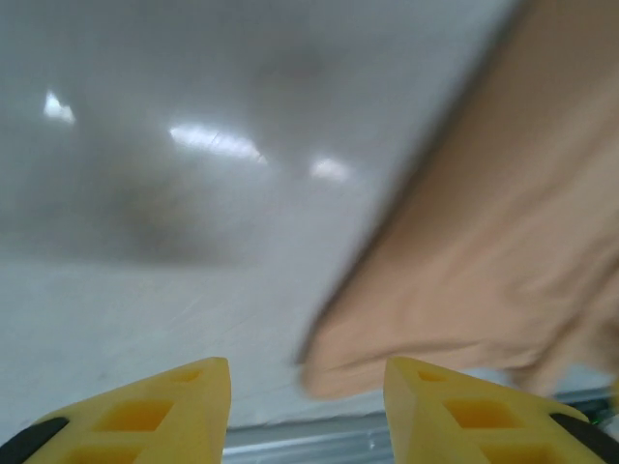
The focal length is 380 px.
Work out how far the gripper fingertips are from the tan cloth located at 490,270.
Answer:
97 millimeters
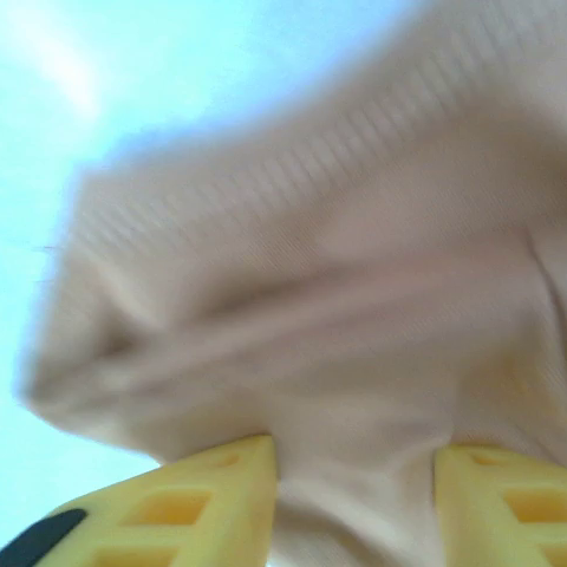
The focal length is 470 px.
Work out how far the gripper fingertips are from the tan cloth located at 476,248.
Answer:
48 millimeters
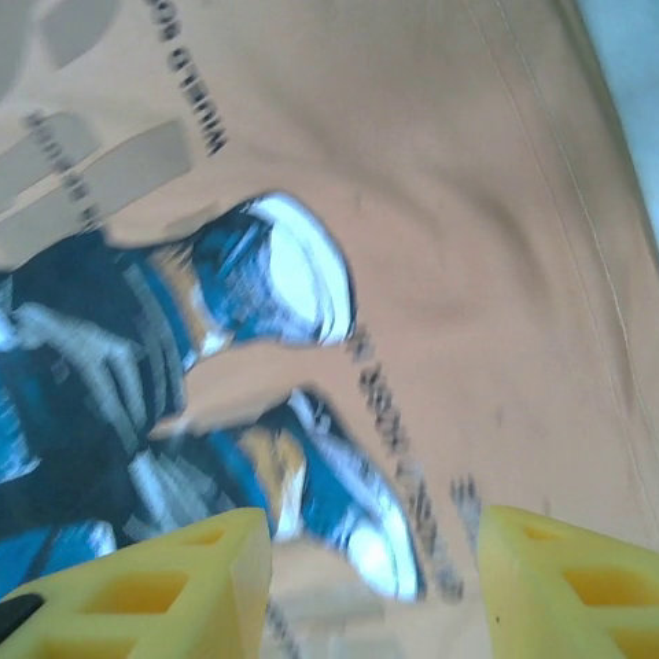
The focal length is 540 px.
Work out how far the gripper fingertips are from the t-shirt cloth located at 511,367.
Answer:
78 millimeters
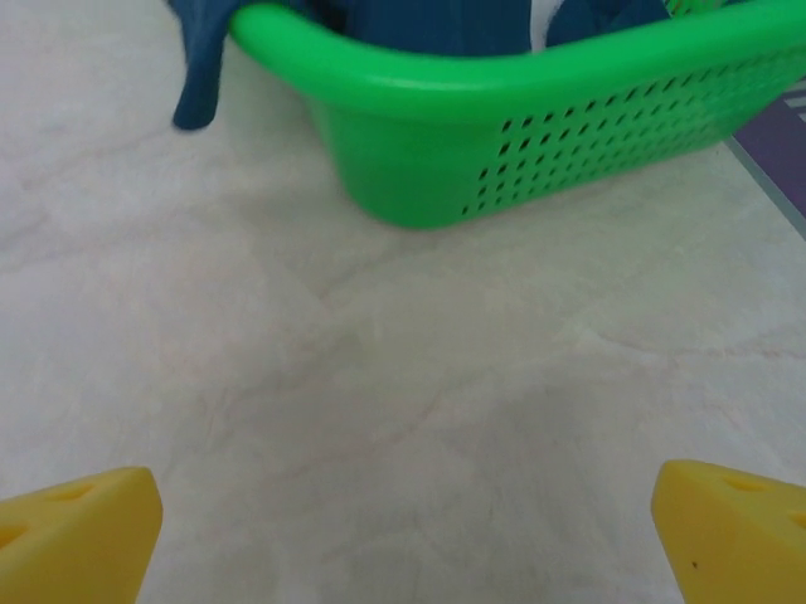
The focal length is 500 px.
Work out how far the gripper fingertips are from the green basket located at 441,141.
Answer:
95 millimeters
